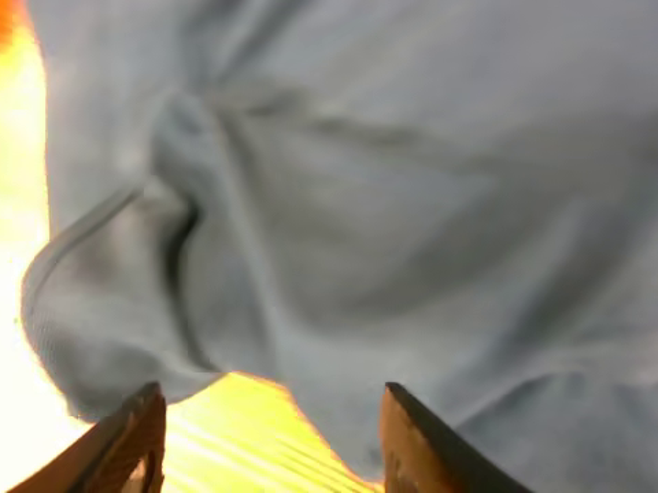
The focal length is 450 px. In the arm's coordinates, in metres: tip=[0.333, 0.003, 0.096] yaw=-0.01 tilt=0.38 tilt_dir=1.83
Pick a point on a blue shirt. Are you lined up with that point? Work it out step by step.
Blue shirt: pixel (387, 206)
Going straight down, the gripper lands at: (299, 305)
Offset right in the picture ≈ 0.038 m
Offset up in the picture ≈ 0.043 m
Picture right, in the arm's axes = (cos(yaw), sin(yaw)) = (cos(-0.01), sin(-0.01)) = (1.000, -0.010)
Picture up, in the arm's axes = (-sin(yaw), cos(yaw)) = (0.010, 1.000)
Move = offset right × picture right + offset up × picture up = 0.038 × (1.000, -0.010) + 0.043 × (0.010, 1.000) = (0.038, 0.043) m
Target = tip + move = (0.333, 0.003) + (0.038, 0.043) = (0.371, 0.046) m
Distance to move = √(0.038² + 0.043²) = 0.057 m
Lined up (within 0.02 m)? 0.057 ≥ 0.02, so no
